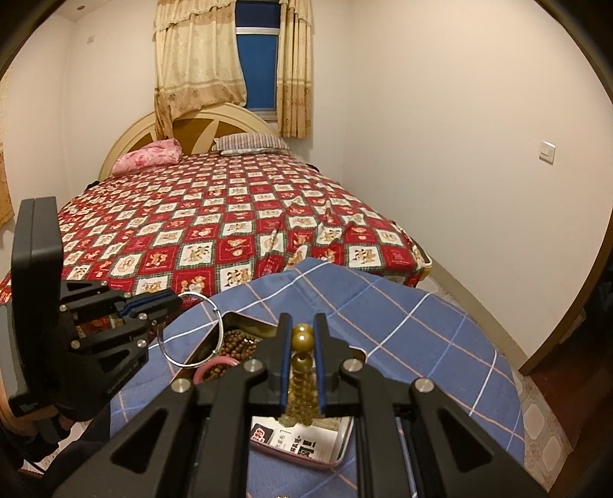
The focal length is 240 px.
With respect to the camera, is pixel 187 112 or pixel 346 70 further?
pixel 346 70

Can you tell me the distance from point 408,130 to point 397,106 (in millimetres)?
243

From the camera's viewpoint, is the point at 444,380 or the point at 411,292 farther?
the point at 411,292

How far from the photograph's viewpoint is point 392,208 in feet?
5.75

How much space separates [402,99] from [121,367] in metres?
1.98

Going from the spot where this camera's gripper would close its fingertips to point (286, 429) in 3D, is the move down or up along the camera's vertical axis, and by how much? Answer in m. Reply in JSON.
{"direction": "down", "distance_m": 0.156}

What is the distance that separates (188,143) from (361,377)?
231.6 cm

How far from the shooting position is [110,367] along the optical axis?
10.5 centimetres

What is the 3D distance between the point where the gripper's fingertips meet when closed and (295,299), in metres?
0.27

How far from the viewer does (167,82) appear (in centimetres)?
136.2

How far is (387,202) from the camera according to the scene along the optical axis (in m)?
1.80

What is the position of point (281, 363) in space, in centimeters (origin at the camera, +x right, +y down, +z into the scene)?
(-0.6, 3.5, 7.6)

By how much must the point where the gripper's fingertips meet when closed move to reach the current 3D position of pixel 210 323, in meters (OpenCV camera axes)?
(-0.140, 0.060, 0.208)

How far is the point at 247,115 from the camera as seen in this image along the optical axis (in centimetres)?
183.3

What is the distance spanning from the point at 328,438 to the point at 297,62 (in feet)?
8.18

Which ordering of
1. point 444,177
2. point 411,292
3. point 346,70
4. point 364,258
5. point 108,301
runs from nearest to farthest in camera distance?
point 108,301, point 411,292, point 364,258, point 444,177, point 346,70

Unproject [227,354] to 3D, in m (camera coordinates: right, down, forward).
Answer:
(-0.095, 0.122, 0.283)

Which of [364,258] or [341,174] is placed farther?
[341,174]

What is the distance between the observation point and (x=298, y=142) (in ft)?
7.12

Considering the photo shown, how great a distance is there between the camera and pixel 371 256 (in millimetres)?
537

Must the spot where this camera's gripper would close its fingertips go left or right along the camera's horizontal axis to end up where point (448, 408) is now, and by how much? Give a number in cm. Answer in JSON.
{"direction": "right", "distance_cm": 4.1}

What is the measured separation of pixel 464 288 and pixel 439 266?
24.5 centimetres

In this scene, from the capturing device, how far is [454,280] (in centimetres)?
127.1

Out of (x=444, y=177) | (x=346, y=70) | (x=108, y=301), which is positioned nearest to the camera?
(x=108, y=301)

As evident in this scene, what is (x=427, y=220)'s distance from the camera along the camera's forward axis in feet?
4.67

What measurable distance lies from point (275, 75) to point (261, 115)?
467 mm

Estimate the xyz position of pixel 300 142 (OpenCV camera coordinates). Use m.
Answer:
(0.017, -1.215, 2.177)
